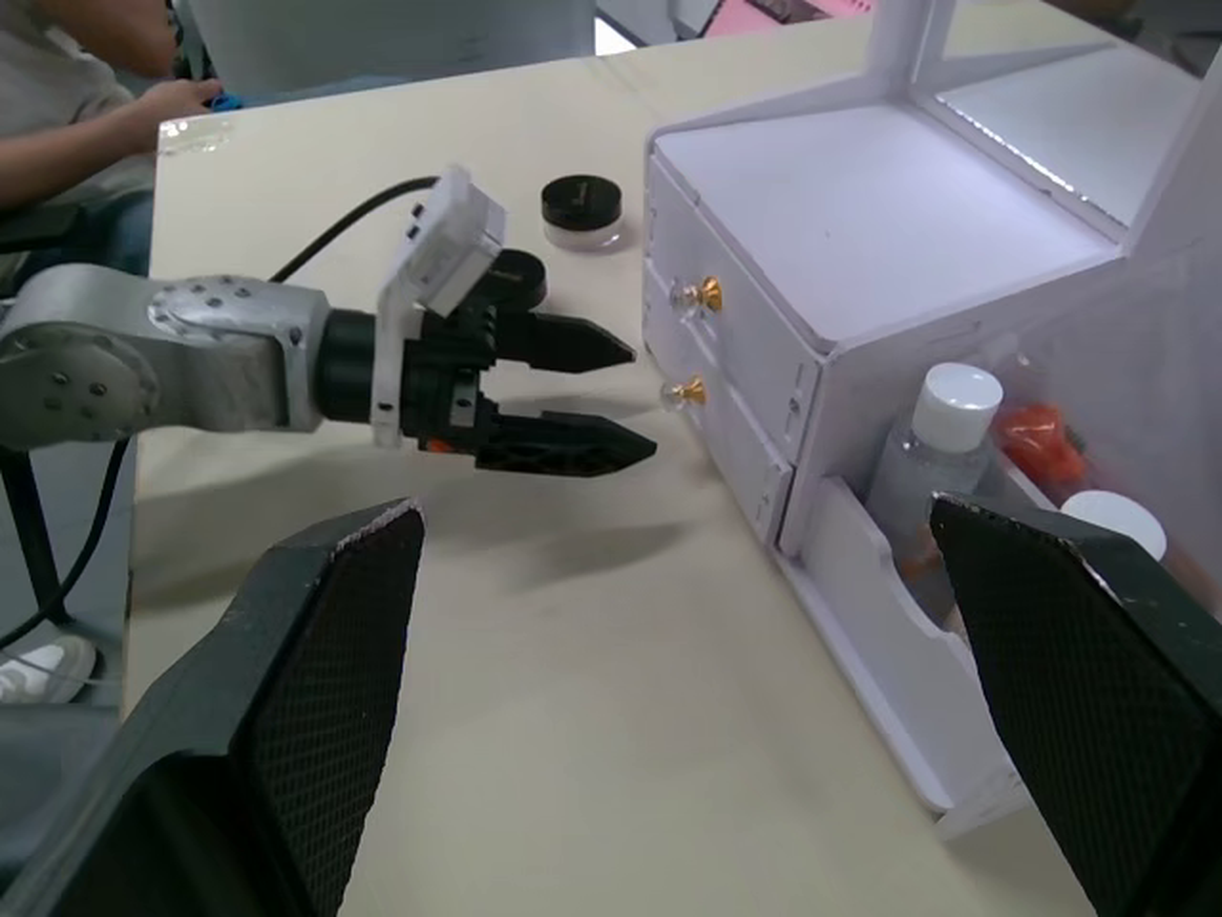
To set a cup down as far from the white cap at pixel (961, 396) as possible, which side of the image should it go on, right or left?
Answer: left
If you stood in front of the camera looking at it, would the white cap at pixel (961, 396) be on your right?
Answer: no
